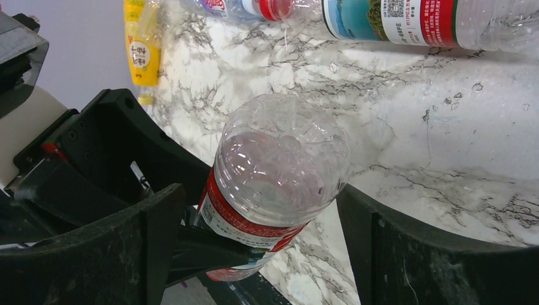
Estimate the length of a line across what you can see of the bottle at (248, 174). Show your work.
Real size ~ 5.9 cm
Opposite edges: (219, 143), (301, 228)
Size in pixels = sqrt((301 - 219)**2 + (228 - 143)**2) = 118 px
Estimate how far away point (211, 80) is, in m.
0.441
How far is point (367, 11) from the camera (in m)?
0.177
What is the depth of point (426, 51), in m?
0.204
